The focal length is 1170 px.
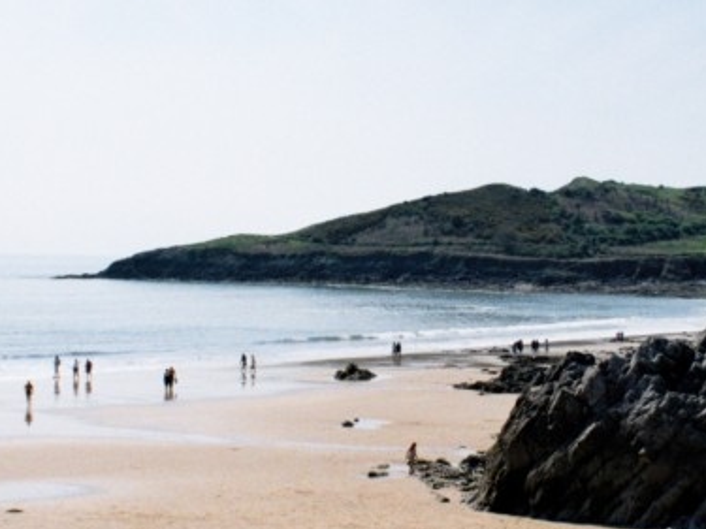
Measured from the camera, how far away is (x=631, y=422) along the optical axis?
79.0ft

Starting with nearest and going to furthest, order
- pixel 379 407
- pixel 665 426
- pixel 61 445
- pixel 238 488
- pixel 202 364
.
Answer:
pixel 665 426, pixel 238 488, pixel 61 445, pixel 379 407, pixel 202 364

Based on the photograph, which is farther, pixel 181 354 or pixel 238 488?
pixel 181 354

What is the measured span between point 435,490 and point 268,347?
44.7m

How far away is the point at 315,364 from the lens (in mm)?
61112

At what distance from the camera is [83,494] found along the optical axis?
28.1m

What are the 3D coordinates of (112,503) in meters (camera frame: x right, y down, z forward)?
(-5.22, 5.28, 26.64)

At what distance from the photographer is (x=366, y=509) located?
25.3m

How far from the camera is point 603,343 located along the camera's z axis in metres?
69.0

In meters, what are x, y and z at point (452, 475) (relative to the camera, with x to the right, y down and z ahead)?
(2.56, 5.32, 29.38)

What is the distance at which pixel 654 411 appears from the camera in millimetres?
23817

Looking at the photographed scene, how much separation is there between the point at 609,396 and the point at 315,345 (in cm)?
4908

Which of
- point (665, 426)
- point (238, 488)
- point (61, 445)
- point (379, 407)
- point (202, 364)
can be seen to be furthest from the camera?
point (202, 364)

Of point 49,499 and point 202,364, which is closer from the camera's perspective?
point 49,499

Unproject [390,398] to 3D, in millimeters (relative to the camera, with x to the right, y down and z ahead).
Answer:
(1587, 5347, 46696)

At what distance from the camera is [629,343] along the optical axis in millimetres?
67647

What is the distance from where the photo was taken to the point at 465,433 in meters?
37.2

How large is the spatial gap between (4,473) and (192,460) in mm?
4764

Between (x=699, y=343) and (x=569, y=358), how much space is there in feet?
11.9

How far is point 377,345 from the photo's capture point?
2893 inches

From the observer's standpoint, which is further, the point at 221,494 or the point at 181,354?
the point at 181,354

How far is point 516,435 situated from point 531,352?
38.8 meters

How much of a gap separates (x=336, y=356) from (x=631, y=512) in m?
43.1
